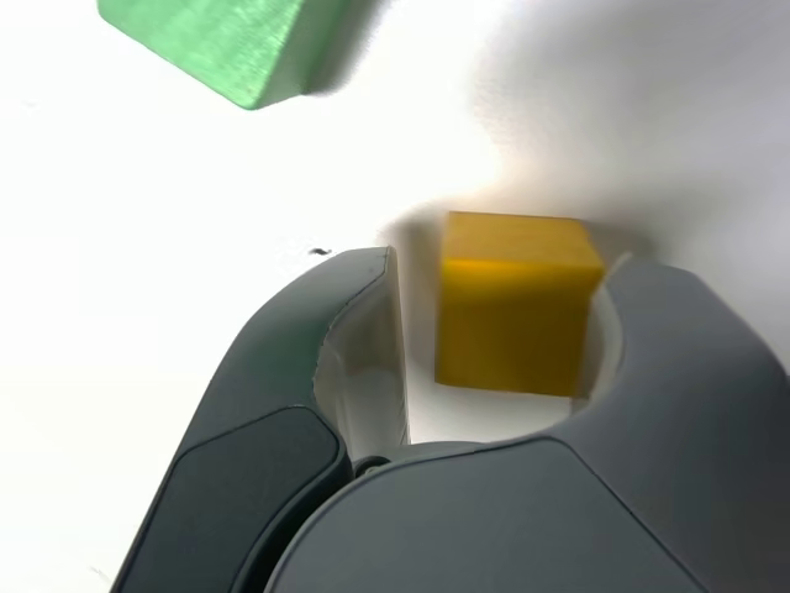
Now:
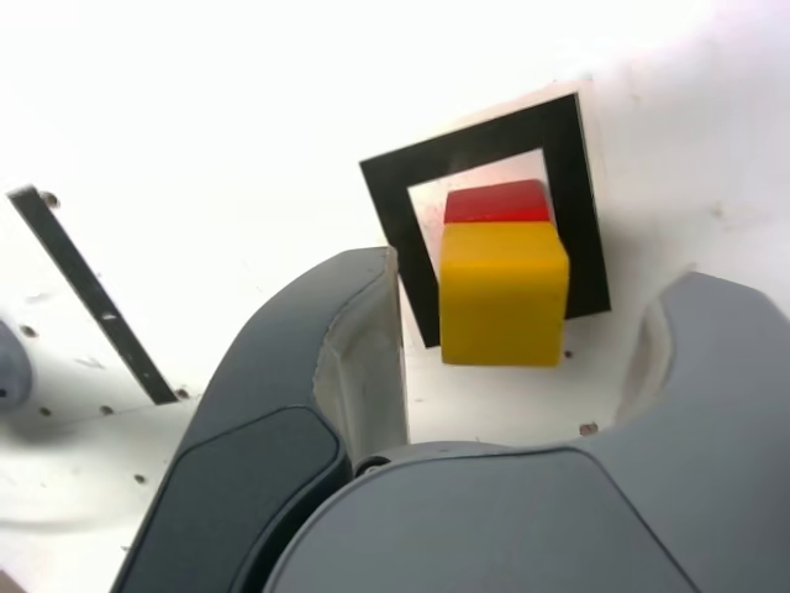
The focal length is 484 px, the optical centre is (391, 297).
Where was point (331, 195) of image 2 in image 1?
hidden
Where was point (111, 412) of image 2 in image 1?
out of view
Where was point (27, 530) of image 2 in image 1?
out of view
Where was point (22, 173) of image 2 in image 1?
out of view
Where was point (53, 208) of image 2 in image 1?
out of view
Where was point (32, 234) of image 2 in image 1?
out of view
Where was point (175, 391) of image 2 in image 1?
out of view
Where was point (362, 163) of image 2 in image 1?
hidden
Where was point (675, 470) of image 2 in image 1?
on the gripper
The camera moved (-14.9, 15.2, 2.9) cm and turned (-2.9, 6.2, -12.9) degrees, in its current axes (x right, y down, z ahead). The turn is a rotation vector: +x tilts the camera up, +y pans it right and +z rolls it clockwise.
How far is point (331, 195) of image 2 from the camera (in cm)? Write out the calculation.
Same point in image 1: hidden, so can't triangulate
Depth by eye ≈ 23.3 cm
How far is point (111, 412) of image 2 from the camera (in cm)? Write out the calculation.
Same point in image 1: out of view, so can't triangulate
Depth by eye ≈ 33.1 cm
